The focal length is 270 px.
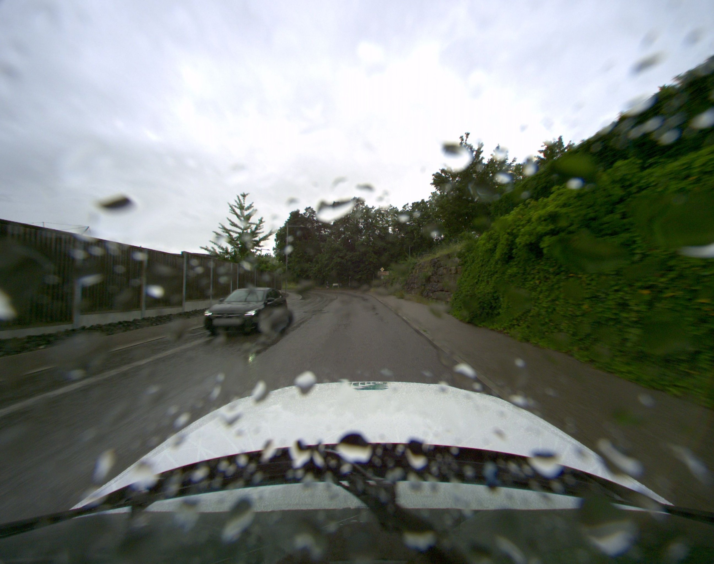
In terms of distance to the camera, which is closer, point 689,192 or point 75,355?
point 689,192

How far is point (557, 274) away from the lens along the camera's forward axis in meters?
6.13

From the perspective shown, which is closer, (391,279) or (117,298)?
(117,298)

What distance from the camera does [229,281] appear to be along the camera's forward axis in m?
18.0

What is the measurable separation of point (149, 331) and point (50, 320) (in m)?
2.35

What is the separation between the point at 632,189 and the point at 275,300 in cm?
981

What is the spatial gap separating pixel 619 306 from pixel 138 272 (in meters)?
14.5

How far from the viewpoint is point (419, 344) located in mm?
6613

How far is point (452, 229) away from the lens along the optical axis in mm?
24891

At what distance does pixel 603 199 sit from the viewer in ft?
15.9

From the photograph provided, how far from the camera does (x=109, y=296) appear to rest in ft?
30.7

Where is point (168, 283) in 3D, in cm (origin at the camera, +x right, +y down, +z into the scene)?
(-888, 13, 1227)

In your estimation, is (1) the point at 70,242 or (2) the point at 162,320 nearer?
(1) the point at 70,242

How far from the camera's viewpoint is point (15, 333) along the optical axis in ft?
22.7

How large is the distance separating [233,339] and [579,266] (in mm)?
9371

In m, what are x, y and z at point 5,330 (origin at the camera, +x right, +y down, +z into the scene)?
(-9.00, 1.24, 6.73)

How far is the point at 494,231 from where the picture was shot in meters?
9.53

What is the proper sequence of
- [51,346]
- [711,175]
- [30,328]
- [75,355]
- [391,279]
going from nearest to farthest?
[711,175], [75,355], [51,346], [30,328], [391,279]

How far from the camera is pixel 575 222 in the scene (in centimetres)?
528

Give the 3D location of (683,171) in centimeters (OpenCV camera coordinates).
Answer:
(493, -165, 410)

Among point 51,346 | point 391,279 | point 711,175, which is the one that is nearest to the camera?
point 711,175

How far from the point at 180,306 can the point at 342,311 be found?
7965 mm

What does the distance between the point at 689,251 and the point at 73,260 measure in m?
14.2
